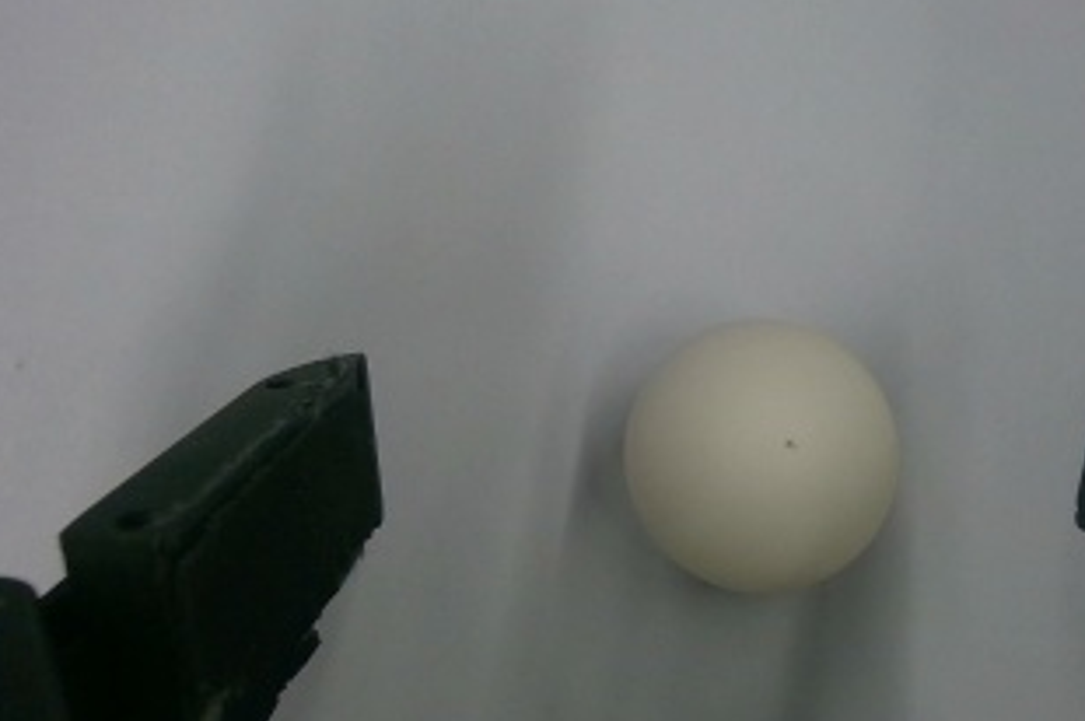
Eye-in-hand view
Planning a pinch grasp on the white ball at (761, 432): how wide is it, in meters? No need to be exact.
Approximately 0.04 m.
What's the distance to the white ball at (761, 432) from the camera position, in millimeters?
That's 93 mm.
